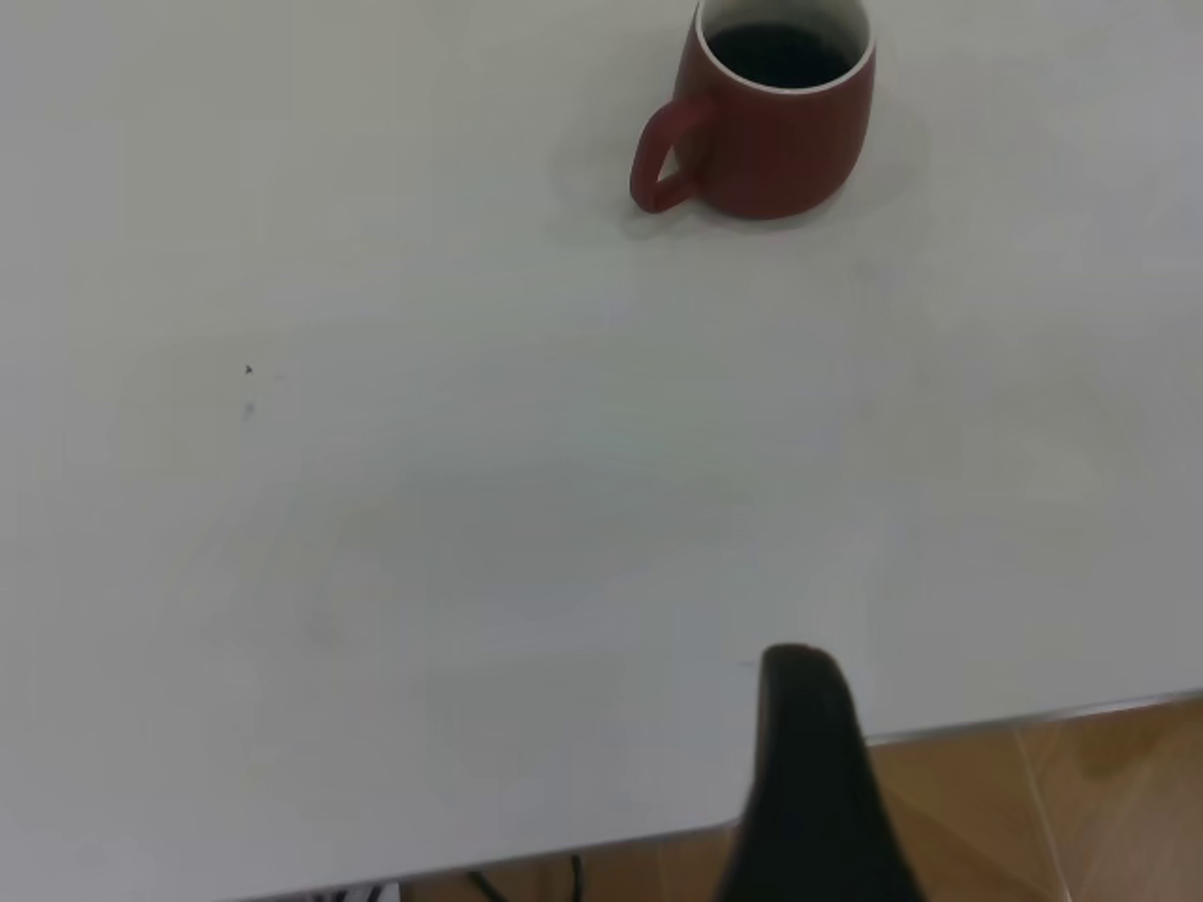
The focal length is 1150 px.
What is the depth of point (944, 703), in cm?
47.6
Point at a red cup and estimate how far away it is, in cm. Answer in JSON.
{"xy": [782, 111], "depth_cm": 51.0}
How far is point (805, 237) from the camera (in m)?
0.57
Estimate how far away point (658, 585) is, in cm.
49.8
